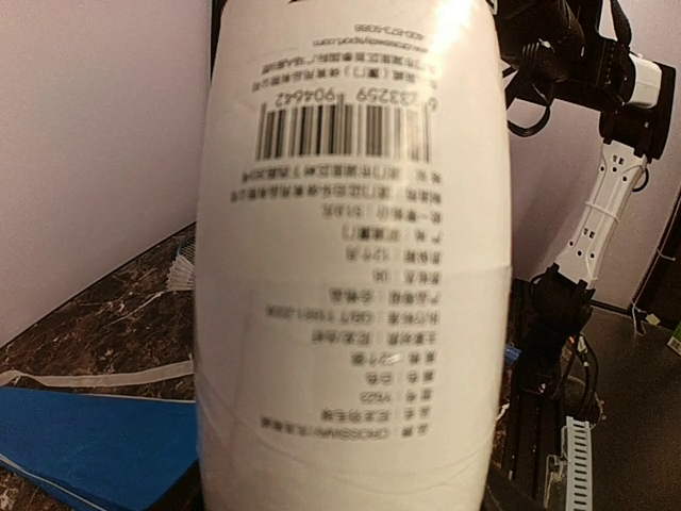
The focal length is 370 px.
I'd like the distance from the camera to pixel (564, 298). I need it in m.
Approximately 0.410 meters.
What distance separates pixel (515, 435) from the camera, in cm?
Approximately 37.5 centimeters.
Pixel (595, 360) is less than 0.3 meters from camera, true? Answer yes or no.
No.
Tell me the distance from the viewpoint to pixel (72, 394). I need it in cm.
Approximately 34.8 centimeters.
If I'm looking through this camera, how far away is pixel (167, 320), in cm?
Approximately 52.3 centimeters.
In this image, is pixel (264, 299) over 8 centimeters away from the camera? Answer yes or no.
No.
